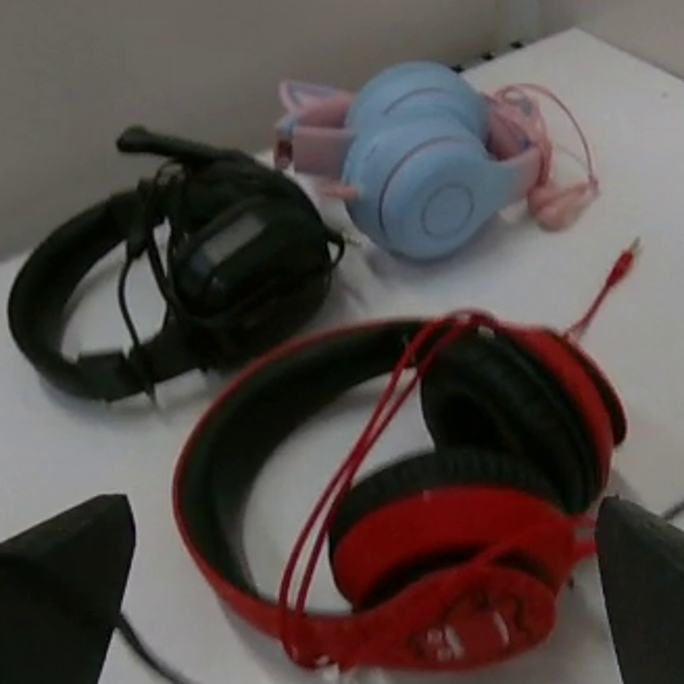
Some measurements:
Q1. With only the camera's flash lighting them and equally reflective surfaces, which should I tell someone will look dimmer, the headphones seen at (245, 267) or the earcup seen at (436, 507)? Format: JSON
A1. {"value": "the headphones"}

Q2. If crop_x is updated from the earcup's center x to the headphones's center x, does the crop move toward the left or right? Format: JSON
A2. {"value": "left"}

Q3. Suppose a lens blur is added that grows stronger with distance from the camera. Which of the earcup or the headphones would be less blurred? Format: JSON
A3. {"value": "the earcup"}

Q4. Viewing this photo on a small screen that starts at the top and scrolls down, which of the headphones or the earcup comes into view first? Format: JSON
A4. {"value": "the headphones"}

